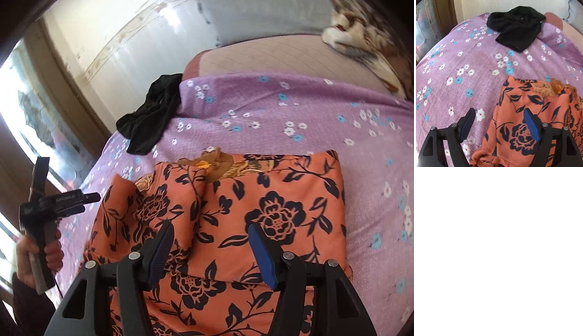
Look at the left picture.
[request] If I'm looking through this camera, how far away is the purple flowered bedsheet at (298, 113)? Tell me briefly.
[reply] 298 mm or so.
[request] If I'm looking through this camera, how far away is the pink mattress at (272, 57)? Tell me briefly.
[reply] 297 mm or so.
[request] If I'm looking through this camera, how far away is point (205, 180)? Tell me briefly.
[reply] 243 mm or so.
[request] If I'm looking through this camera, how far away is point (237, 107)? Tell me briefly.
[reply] 408 mm or so.
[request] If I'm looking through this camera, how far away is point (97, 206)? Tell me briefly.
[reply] 371 mm or so.
